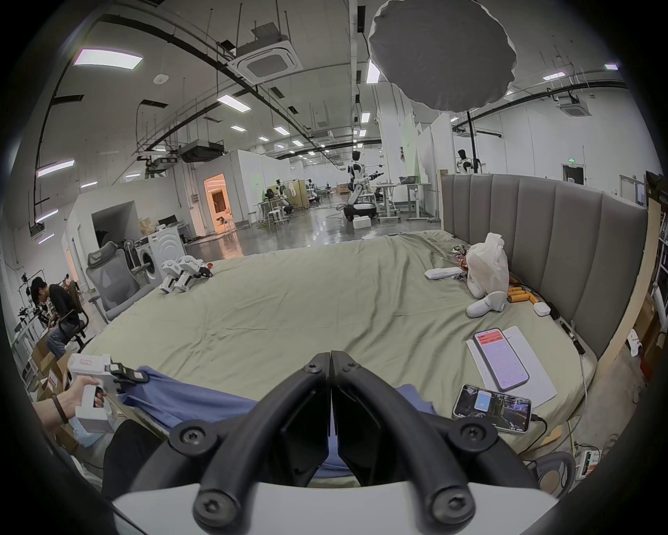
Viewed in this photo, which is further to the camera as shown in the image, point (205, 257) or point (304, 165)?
point (304, 165)

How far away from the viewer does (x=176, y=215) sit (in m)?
5.951

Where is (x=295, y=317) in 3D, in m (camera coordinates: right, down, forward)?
(-0.115, 0.146, 0.564)

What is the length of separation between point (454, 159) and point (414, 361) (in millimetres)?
2749

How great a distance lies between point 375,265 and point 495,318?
1.668ft

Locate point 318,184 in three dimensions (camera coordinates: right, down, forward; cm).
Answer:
(-58.8, -322.3, 715.7)

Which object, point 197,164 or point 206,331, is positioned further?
point 197,164

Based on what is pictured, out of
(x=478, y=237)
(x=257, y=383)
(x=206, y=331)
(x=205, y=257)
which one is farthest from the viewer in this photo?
(x=205, y=257)

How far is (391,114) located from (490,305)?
648.9cm

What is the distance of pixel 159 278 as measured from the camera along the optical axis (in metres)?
2.087

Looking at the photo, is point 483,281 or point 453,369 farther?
point 483,281

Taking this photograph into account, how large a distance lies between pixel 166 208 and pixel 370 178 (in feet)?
23.946

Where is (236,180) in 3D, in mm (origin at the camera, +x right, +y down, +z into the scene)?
(-3627, -3218, 6296)

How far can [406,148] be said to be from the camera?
367.9cm

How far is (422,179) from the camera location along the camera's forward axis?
328.2cm

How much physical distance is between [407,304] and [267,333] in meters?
0.399

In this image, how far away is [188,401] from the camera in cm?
28.6

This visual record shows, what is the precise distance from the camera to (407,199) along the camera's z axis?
472.3 centimetres

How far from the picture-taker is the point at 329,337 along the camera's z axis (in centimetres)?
46.6

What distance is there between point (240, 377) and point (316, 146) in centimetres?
795.9

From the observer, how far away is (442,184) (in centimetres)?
99.5

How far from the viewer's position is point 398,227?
10.927 ft

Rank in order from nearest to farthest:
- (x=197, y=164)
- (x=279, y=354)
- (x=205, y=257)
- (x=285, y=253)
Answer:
(x=279, y=354)
(x=285, y=253)
(x=205, y=257)
(x=197, y=164)
